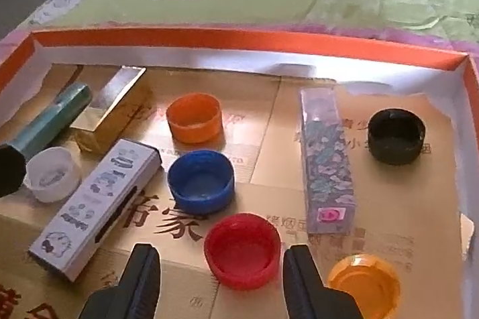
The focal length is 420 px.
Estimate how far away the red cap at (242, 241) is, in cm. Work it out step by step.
Physical span: about 3.2 cm
Edges: (242, 213), (242, 291)
Span in pixels = 291 - 213 = 78 px
Distance from the camera = focal length * physical span / span in pixels = 420 * 3.2 / 78 = 17.2 cm
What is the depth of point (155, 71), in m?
0.27
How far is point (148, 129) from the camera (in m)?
0.23
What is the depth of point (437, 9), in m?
0.30
